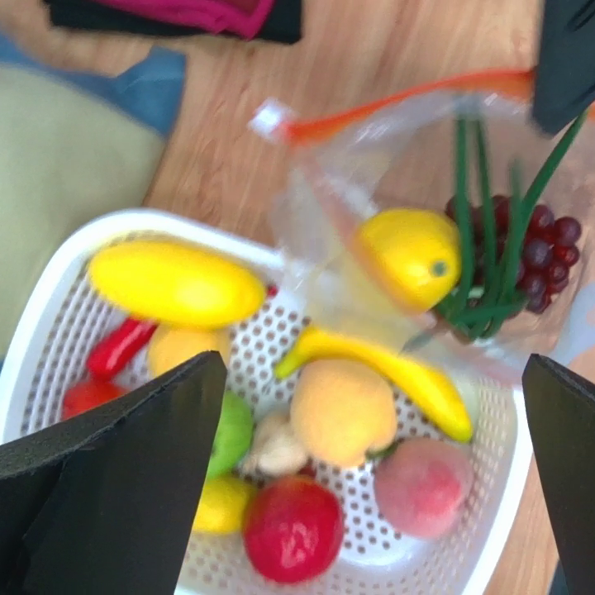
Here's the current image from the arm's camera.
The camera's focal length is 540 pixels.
The forward distance from the fingertips along the gripper's pointing direction to the white basket at pixel (x=392, y=563) is 36 mm.
I need to move sideways to line up with the white basket at pixel (x=392, y=563), and the move is 14 mm to the right.
